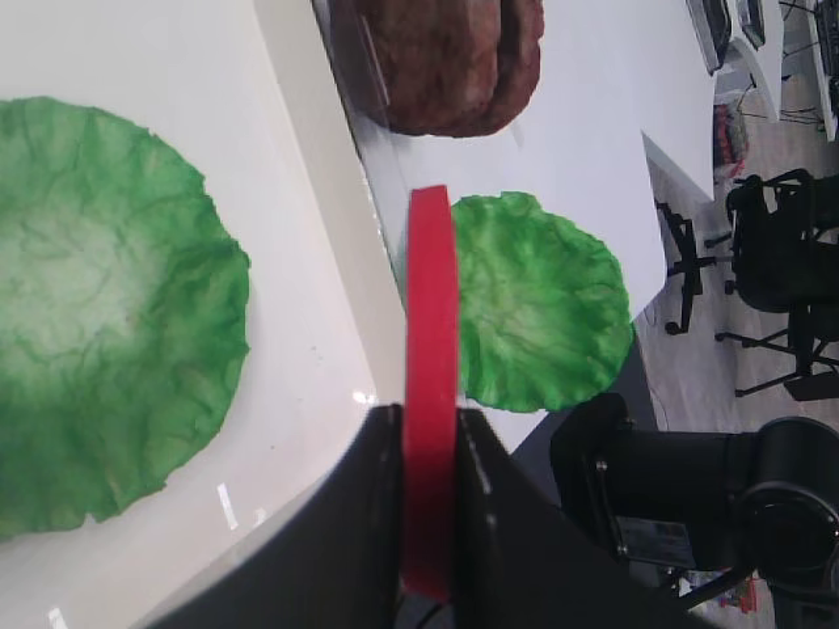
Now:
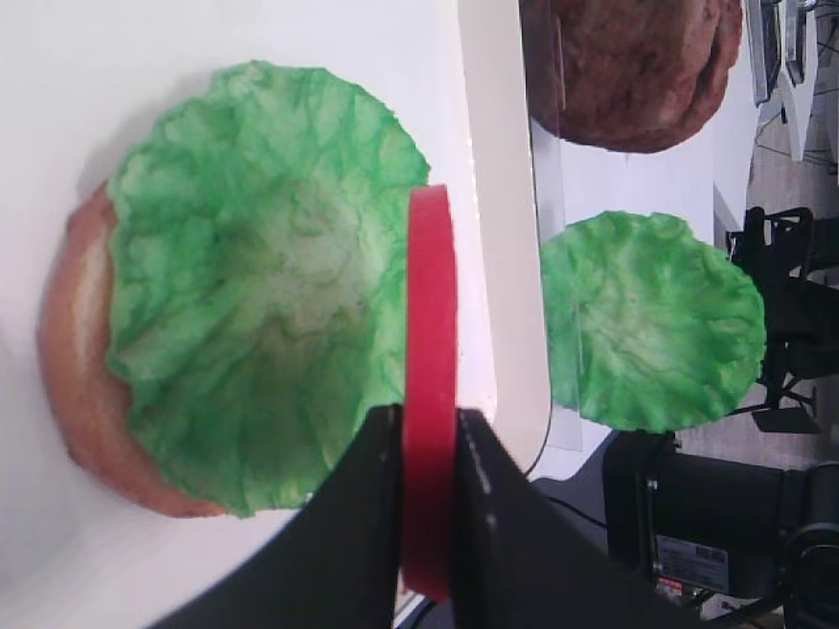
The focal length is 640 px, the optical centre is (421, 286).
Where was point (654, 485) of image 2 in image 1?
[603, 466]
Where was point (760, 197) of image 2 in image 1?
[760, 164]
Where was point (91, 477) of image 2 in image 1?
out of view
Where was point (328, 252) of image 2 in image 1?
[81, 272]
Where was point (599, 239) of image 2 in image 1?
[462, 225]
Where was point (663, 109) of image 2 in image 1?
[469, 88]
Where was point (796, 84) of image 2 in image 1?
[758, 47]
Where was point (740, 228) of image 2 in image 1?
[709, 198]
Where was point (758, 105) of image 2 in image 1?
[712, 74]
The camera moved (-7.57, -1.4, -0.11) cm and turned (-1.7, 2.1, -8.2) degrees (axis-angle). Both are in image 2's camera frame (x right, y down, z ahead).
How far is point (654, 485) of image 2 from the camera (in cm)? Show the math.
Match in image 1: (603, 466)
Lens distortion: small
Corrected for the turn = (603, 466) rotated by (1.7, -2.1, 8.2) degrees = (551, 466)
Shift in x = 551 - 654 = -103 px
Pixels from centre = 551 - 421 = 130 px
Depth = (focal length * move right - pixels from centre * move ahead) / shift = (640 * (-7.57) - 130 * (-0.11)) / (-103) = (-4844.8 - (-14.3)) / (-103) = -4830.5 / (-103) = 46.9 cm
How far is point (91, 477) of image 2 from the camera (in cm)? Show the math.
Match in image 1: out of view, so can't triangulate
Depth ~ 15.4 cm
